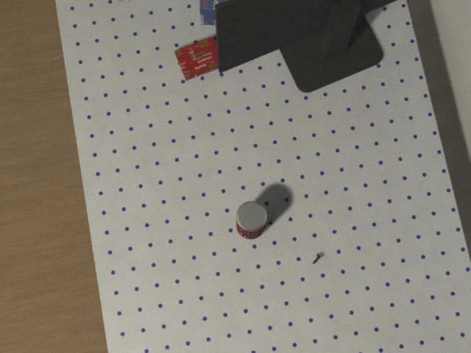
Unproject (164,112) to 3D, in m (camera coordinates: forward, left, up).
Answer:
(2.010, 0.165, 0.150)

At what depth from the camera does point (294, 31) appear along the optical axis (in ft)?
5.988

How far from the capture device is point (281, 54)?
2.041 m

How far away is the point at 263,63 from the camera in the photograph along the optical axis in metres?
2.036

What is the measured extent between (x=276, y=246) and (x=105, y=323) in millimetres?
415

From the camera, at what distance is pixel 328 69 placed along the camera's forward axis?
202.2 centimetres

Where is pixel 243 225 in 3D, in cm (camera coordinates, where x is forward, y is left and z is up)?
(182.9, -1.8, -10.4)

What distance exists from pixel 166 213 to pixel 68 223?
0.707 m

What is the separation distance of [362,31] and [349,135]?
254 mm

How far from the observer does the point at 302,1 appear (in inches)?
66.41

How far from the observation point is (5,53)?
8.828 feet

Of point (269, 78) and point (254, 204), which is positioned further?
point (269, 78)

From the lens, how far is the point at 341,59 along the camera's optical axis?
2.028m

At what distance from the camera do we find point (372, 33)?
2042 millimetres

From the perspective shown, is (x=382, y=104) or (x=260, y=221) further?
(x=382, y=104)

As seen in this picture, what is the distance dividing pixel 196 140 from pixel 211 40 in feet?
0.786

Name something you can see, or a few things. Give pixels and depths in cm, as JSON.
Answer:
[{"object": "monitor", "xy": [293, 23], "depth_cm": 178.1}]

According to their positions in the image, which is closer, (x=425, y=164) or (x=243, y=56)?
(x=243, y=56)
